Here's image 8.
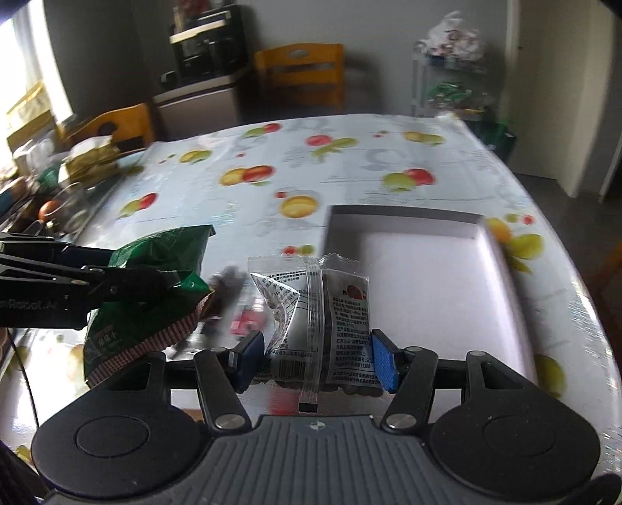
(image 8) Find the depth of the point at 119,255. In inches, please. 6.3 inches.
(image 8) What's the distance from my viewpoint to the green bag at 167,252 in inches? 6.9 inches.
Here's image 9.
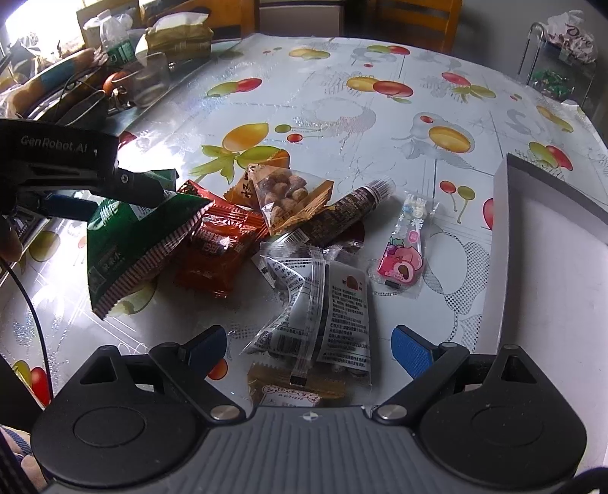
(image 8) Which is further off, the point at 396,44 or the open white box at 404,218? The point at 396,44.
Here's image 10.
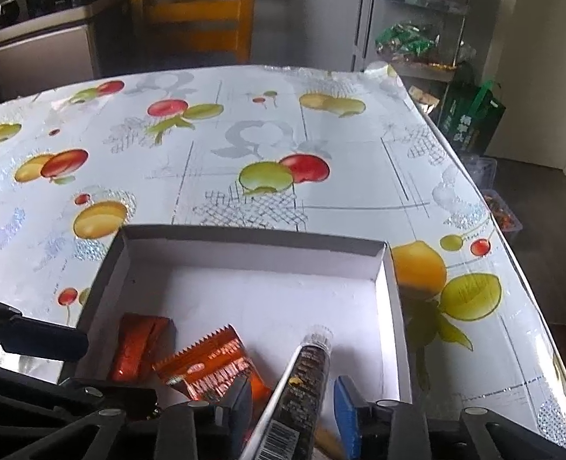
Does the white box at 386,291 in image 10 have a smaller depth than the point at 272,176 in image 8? Yes.
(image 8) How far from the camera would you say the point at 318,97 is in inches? 49.5 inches.
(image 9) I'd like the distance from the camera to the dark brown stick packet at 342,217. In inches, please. 8.6 inches.
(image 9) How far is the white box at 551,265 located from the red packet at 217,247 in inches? 11.7 inches.
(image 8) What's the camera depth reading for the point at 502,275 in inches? 10.3 inches.
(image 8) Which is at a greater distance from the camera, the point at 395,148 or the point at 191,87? The point at 191,87.
